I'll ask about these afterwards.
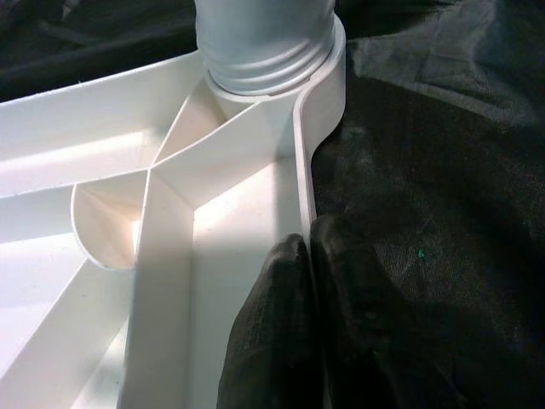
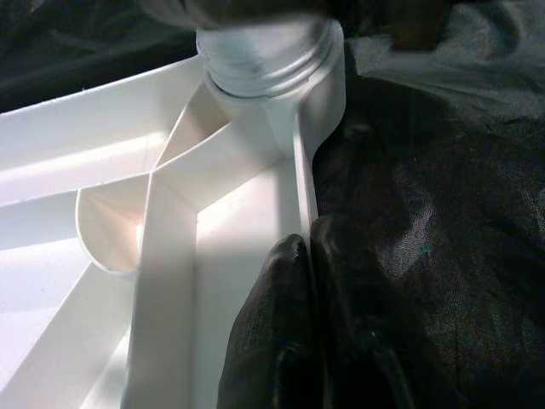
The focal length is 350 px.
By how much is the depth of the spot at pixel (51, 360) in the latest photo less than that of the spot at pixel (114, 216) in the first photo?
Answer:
0.032 m
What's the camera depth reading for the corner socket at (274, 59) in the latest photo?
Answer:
0.116 m
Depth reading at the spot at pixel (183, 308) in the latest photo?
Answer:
0.136 m
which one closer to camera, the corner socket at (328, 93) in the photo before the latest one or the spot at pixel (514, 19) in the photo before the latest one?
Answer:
the corner socket at (328, 93) in the photo before the latest one
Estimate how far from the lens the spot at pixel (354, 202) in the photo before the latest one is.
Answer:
0.148 m
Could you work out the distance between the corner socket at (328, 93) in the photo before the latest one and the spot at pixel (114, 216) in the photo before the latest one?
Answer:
0.112 m
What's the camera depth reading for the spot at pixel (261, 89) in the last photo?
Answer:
0.127 m
